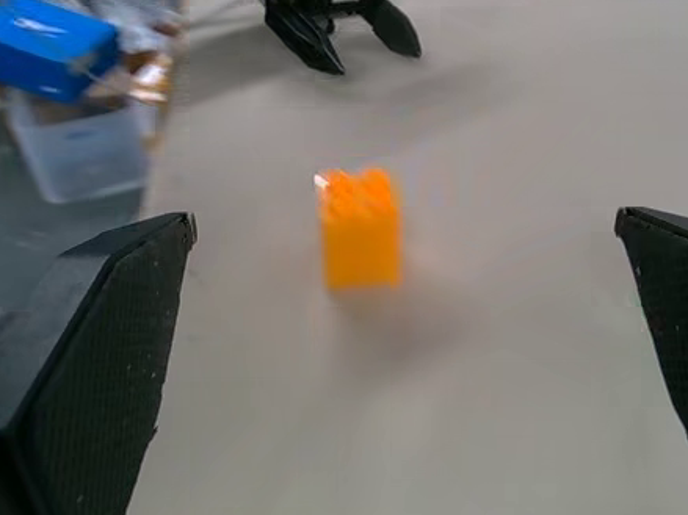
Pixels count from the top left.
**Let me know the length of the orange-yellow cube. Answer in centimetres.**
Somewhere around 4.7 cm.

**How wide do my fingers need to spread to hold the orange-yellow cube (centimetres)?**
I'd say 3.1 cm.

